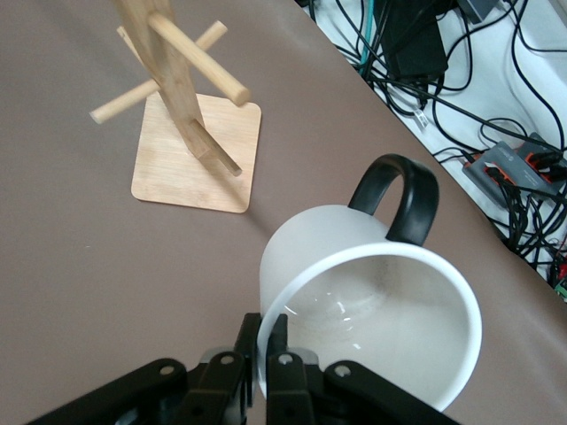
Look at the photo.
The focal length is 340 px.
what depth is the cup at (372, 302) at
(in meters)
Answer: ~0.219 m
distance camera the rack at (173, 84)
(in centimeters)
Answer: ~26.8 cm
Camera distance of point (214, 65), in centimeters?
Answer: ~17.3 cm
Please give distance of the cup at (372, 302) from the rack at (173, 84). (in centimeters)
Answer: ~22.0 cm
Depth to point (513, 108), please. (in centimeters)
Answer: ~57.1 cm
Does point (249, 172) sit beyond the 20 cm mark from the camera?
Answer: Yes
